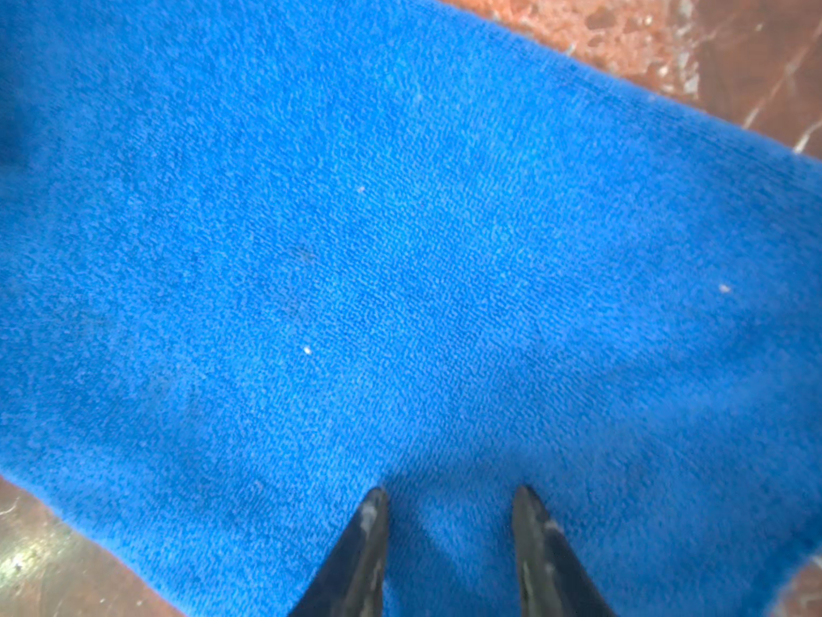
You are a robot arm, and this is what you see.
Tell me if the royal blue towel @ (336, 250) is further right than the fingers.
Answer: Nope.
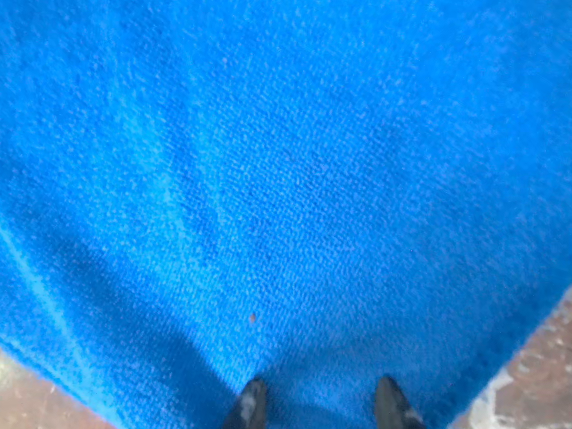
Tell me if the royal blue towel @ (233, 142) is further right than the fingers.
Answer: Nope.
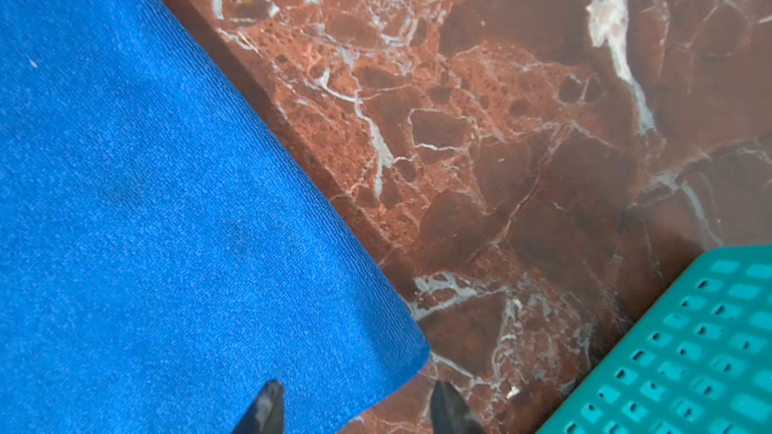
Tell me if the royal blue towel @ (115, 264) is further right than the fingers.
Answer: Nope.
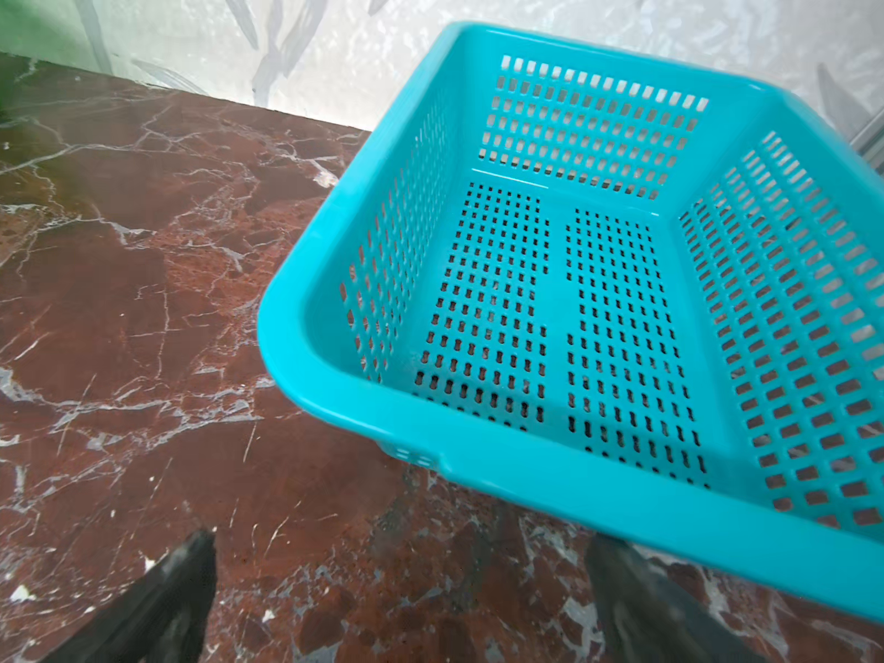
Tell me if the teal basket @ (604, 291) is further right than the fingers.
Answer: Yep.
